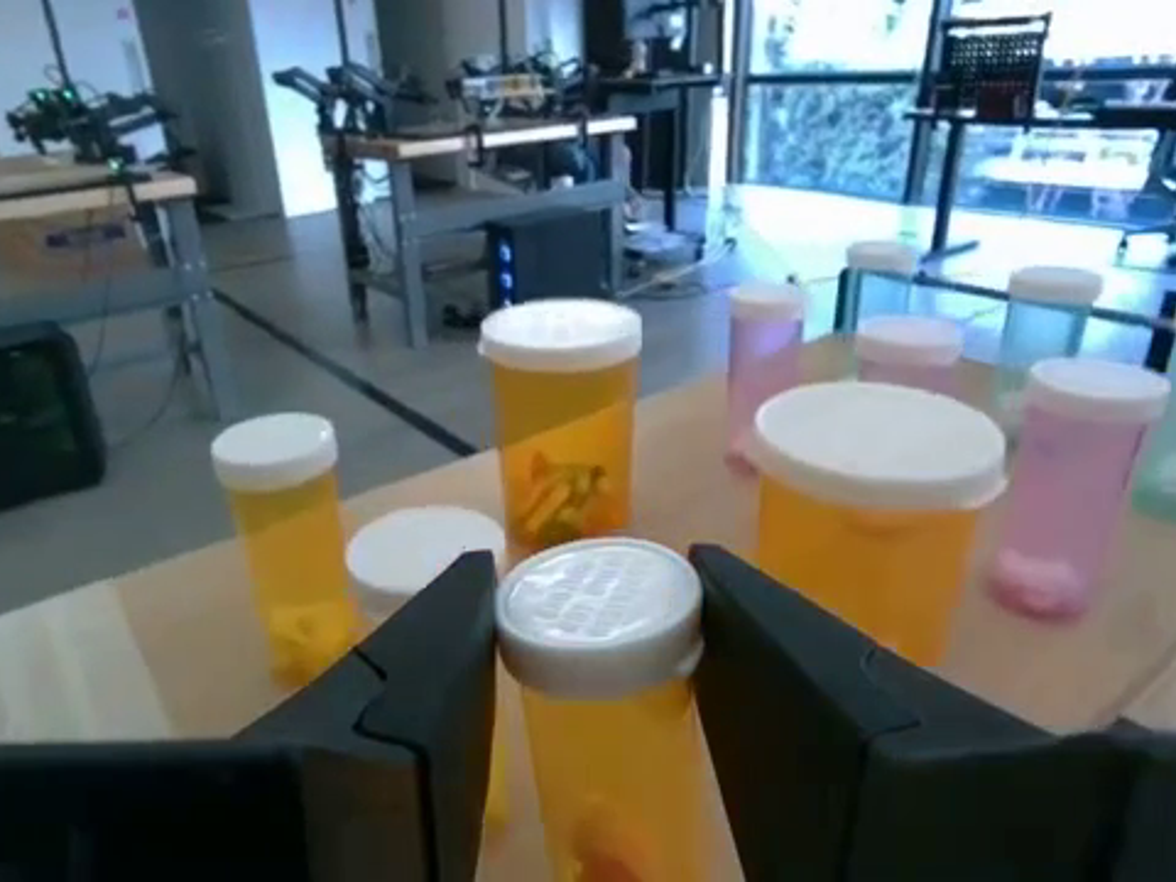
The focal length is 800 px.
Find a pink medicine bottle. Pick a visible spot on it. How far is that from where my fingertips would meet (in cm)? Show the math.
Where the fingertips would meet: at (586, 587), depth ≈ 11.0 cm
Pink medicine bottle: at (1096, 400), depth ≈ 17.3 cm
Ahead = object depth - fingertip depth = 17.3 - 11.0 = 6.3 cm
Right of the fingertips ≈ 11.9 cm
Down from the fingertips ≈ -3.0 cm
Total distance = sqrt(ahead^2 + right^2 + down^2) = sqrt(6.3^2 + 11.9^2 + (-3.0)^2) = 13.8 cm
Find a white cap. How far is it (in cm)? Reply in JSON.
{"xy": [599, 599], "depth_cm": 9.4}
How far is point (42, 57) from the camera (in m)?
3.590
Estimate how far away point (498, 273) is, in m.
3.370
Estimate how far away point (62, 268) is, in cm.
283.9
